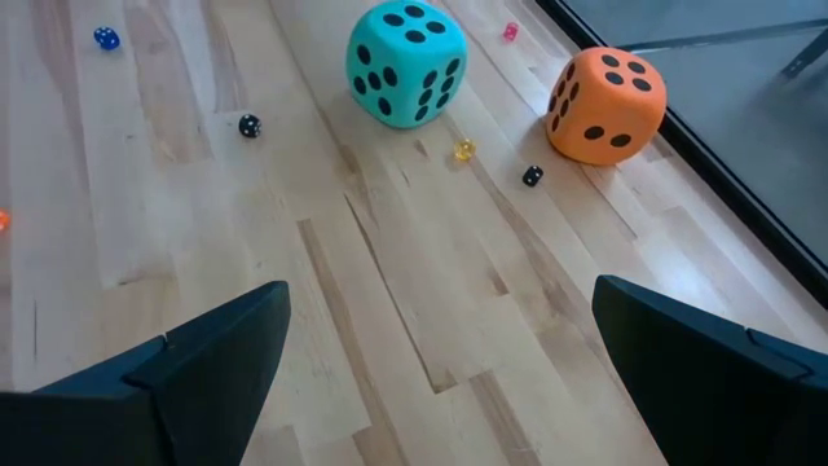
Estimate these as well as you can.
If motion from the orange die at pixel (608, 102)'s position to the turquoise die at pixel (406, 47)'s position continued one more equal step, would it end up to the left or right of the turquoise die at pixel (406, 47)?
left

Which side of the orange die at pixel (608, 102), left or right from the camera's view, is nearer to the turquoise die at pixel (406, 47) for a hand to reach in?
left

